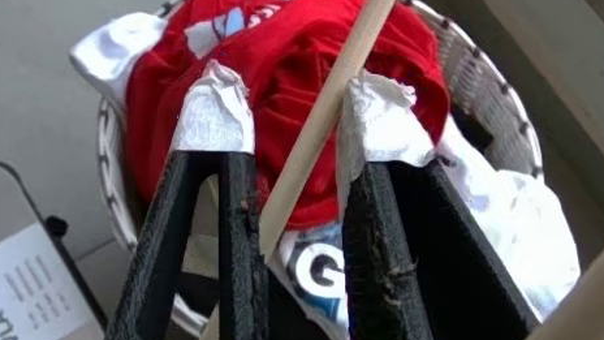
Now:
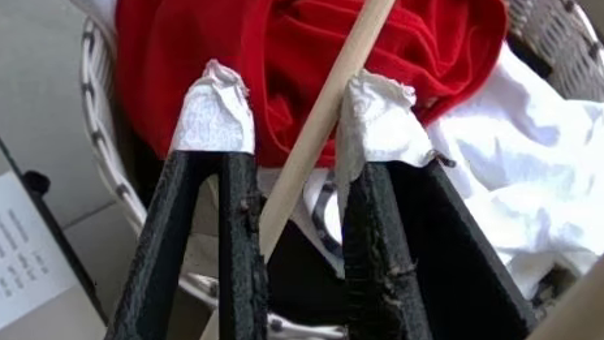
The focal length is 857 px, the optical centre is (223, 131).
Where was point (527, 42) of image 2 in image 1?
[474, 114]
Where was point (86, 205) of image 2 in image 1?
[96, 239]
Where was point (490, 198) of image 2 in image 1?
hidden
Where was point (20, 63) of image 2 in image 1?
[37, 109]
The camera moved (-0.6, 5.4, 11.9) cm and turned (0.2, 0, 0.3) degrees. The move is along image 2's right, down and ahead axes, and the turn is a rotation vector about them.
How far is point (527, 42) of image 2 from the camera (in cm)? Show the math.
Match in image 1: (474, 114)
Lens distortion: small
Without the rotation = (474, 114) rotated by (-0.2, 0, -0.3) degrees = (474, 116)
Parallax in y = 116 - 42 = 74 px
Pixels from centre = 116 - 131 = -15 px
Depth = (focal length · move down - pixels from centre · move ahead) / parallax = (857 · 5.4 - (-15) · 11.9) / 74 = (4627.8 - (-178.5)) / 74 = 4806.3 / 74 = 65.0 cm
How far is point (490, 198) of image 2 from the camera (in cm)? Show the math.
Match in image 1: hidden, so can't triangulate
Estimated depth ≈ 48.6 cm
